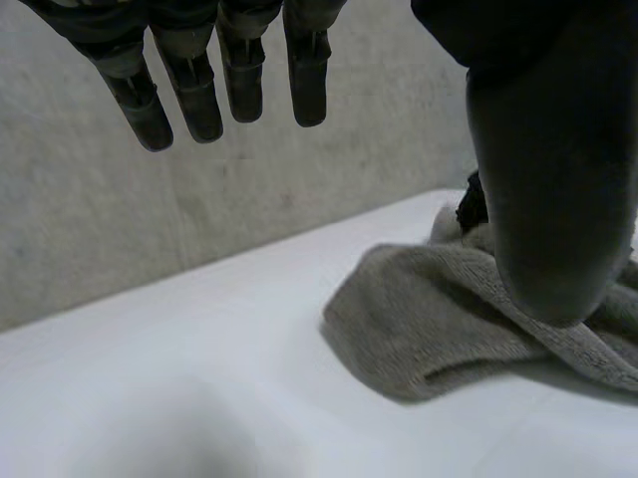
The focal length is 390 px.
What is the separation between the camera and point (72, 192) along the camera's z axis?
1.792 ft

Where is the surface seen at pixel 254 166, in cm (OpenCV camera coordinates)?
(-11.7, -13.5, 70.0)

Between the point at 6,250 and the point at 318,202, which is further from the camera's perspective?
the point at 318,202

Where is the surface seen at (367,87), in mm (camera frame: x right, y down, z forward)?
(100, -327, 821)

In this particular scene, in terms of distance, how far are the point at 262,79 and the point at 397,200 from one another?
0.413 m

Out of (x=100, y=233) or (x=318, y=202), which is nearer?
(x=100, y=233)

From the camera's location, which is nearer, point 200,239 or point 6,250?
point 6,250

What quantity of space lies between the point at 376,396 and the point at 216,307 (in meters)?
0.268

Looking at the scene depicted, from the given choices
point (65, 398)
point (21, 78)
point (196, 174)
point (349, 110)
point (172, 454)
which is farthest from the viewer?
point (349, 110)

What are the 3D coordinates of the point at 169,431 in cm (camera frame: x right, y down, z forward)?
(-11.2, 14.1, 28.9)

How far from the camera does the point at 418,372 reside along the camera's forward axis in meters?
0.296

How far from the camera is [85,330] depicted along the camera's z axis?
1.600 feet

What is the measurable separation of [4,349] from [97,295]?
0.429 feet

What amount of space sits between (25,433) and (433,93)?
95.7 centimetres

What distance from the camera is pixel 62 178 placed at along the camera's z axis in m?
0.537

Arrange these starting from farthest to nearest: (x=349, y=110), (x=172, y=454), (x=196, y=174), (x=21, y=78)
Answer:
(x=349, y=110) > (x=196, y=174) > (x=21, y=78) > (x=172, y=454)

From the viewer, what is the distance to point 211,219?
0.669 metres

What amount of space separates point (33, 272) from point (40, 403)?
25.3 centimetres

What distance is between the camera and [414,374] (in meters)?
0.296

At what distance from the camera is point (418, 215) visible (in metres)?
0.777

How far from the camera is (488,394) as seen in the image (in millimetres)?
285

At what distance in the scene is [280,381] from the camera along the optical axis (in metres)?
0.326

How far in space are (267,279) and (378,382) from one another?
28.8cm
